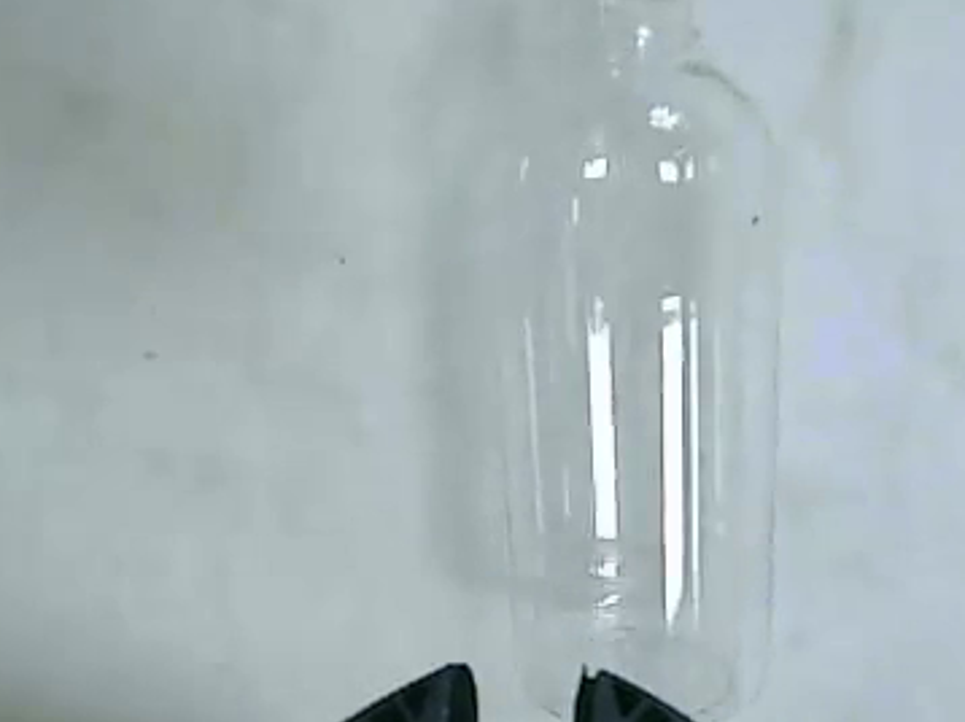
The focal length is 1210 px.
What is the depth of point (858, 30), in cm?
18.1
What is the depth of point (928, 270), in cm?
19.4
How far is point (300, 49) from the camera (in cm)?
18.6
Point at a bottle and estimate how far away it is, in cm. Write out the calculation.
Location: (640, 278)
Edge pixels: (500, 327), (775, 333)
Apparent size = sqrt((775 - 500)**2 + (333 - 327)**2) = 275 px
Physical size ~ 4.5 cm
Depth = focal length * physical size / apparent size = 1210 * 4.5 / 275 = 19.8 cm
